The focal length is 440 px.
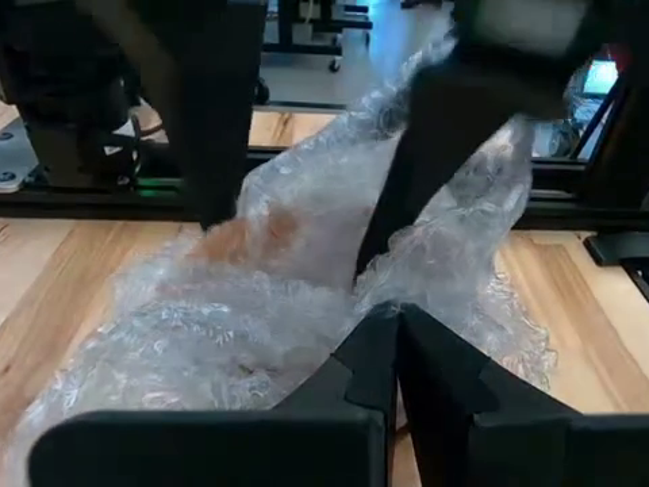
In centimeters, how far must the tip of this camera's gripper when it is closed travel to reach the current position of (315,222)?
4.1

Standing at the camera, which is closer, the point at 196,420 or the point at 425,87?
the point at 196,420

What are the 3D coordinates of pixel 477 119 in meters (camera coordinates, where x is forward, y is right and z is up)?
(0.094, 0.034, 0.027)

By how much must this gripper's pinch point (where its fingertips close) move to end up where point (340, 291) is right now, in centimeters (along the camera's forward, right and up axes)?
(1.8, -1.5, 0.6)

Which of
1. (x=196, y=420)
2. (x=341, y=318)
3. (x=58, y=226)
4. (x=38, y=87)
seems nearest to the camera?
(x=196, y=420)

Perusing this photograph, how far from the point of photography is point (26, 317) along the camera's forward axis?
259 millimetres

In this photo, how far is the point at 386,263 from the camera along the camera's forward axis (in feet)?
0.40

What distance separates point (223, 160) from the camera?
0.447 feet

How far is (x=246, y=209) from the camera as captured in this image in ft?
0.45

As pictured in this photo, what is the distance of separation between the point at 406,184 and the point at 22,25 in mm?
221

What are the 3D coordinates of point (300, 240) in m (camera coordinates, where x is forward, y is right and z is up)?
(0.132, -0.007, 0.001)

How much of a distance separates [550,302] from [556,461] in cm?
26.8

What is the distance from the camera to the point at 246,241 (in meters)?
0.13

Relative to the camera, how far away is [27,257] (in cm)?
29.7

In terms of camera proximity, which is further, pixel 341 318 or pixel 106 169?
pixel 106 169

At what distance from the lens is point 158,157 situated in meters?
0.33

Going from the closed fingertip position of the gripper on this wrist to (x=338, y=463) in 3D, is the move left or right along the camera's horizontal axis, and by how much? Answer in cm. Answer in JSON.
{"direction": "left", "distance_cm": 1.8}

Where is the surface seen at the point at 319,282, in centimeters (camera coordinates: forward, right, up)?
(13.0, -0.1, -1.1)

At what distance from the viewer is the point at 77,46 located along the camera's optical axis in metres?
0.24

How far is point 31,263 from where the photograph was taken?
294mm

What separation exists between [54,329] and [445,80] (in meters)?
0.25

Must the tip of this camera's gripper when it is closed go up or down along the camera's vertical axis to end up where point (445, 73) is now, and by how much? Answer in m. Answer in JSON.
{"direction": "up", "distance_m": 0.056}

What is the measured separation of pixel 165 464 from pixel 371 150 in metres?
0.12

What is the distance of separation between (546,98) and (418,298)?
5.7cm

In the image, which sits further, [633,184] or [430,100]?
[633,184]

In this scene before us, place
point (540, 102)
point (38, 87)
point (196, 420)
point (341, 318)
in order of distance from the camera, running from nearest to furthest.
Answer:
point (196, 420), point (540, 102), point (341, 318), point (38, 87)

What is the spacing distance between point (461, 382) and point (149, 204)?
28.7 centimetres
